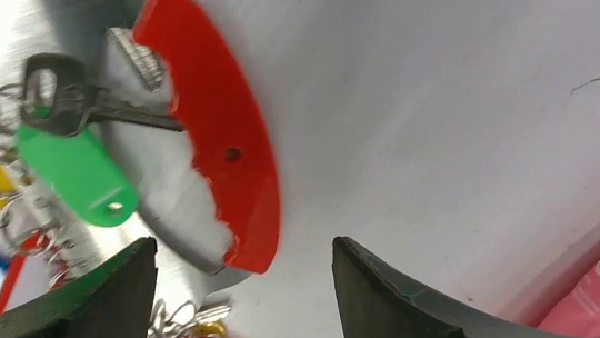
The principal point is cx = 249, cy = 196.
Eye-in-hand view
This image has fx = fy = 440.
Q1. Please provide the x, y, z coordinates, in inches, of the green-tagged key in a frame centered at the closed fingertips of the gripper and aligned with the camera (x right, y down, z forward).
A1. (-2.2, -1.1, -0.3)

